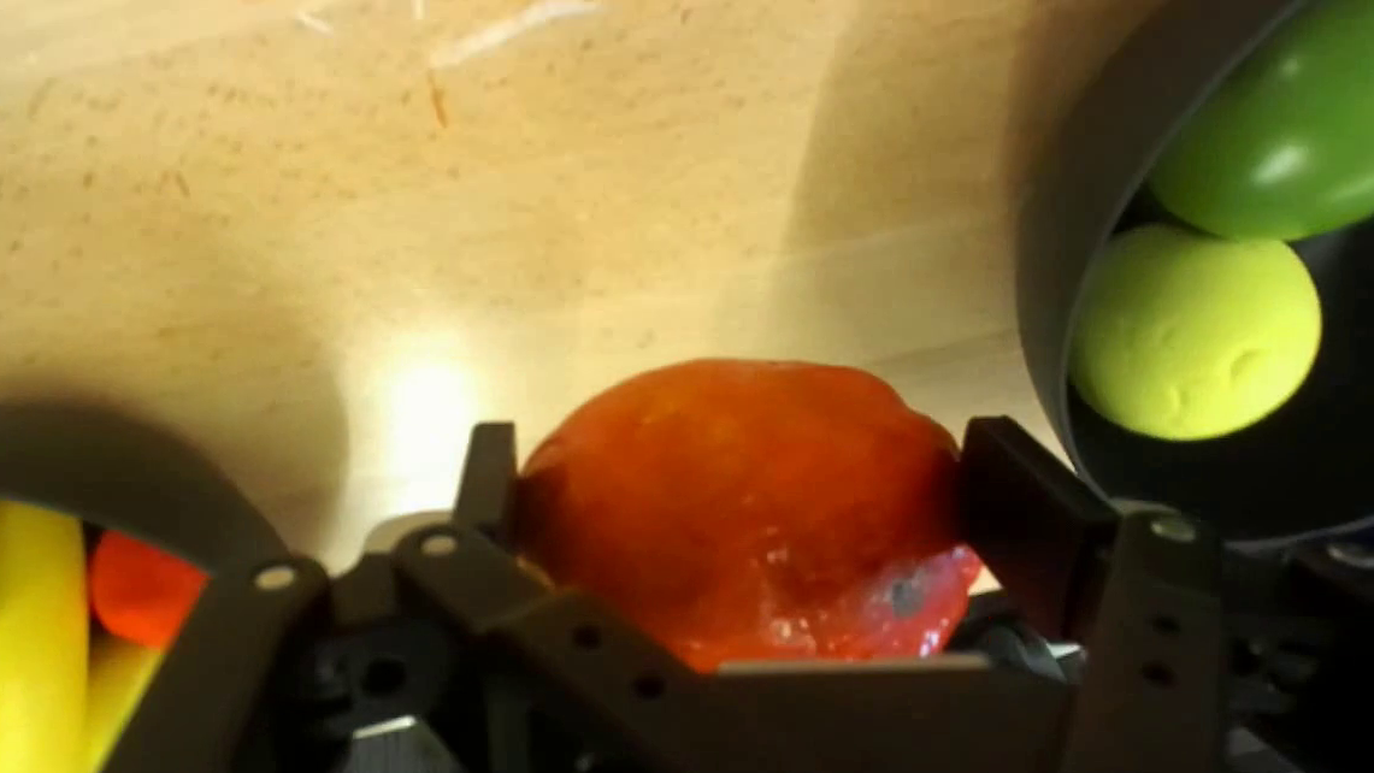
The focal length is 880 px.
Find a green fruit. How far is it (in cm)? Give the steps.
Position in the image: (1199, 317)
Endpoints: (1182, 440), (1211, 238)
Size in the image = sqrt((1211 - 1182)^2 + (440 - 238)^2) = 204 px
True size: about 5.3 cm
Distance = focal length * true size / size in the image = 880 * 5.3 / 204 = 22.9 cm
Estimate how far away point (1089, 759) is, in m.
0.074
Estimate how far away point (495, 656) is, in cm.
9.4
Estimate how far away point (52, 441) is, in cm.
21.5
